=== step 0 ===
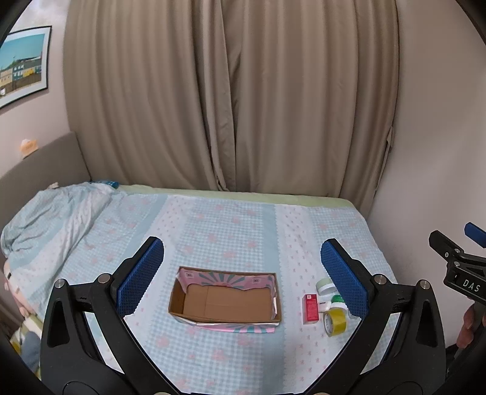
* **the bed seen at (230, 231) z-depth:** 0.809m
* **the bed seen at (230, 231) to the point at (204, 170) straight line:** 0.404m
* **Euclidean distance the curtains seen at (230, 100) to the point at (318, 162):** 0.548m
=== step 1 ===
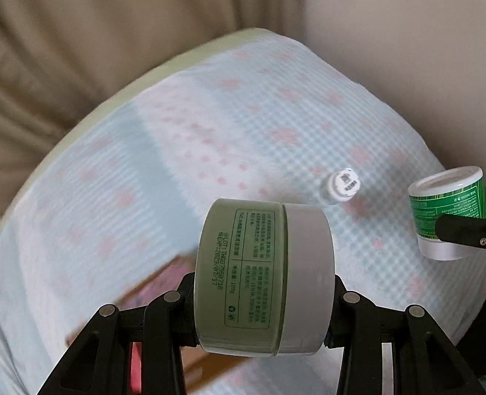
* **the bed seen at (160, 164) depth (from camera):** 0.445m
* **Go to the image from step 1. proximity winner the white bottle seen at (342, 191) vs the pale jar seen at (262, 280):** The pale jar
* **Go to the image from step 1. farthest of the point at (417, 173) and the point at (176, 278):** The point at (417, 173)
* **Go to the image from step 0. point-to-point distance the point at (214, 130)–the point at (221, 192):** 0.355m
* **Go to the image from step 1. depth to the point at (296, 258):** 0.075m
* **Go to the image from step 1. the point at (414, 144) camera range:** 0.398m
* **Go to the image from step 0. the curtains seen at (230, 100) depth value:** 0.847m
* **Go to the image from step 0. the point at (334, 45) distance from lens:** 0.616m
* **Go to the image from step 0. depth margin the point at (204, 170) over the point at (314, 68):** 0.355m
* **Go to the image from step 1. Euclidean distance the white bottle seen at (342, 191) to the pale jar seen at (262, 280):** 0.248m
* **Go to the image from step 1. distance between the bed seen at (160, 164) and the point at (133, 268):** 0.213m
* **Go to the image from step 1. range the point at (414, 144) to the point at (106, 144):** 0.738m
